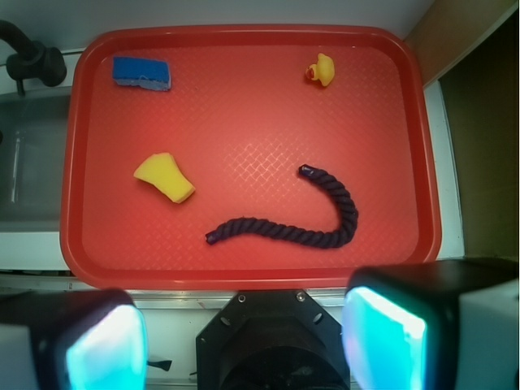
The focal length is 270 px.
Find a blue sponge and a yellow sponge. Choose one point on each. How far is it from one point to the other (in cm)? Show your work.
Blue sponge: pixel (142, 71), depth ≈ 29.6 cm
Yellow sponge: pixel (166, 177), depth ≈ 26.6 cm
Offset across the image ≈ 12.8 cm
Depth offset = 29.6 − 26.6 = 3.0 cm
Distance = √(offset across the image² + depth offset²) = √(12.8² + 3.0²) = 13.1 cm
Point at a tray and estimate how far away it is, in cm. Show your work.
Position in the image: (244, 129)
Edge pixels: (66, 157), (432, 157)
Size in the image = 432 − 66 = 366 px
Real size ≈ 40.4 cm
Distance = focal length × real size ÷ size in the image = 270 × 40.4 ÷ 366 = 29.8 cm
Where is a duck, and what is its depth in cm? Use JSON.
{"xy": [322, 70], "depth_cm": 29.0}
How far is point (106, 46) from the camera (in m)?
0.304
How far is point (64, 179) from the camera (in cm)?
28.4
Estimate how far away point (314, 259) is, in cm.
28.1
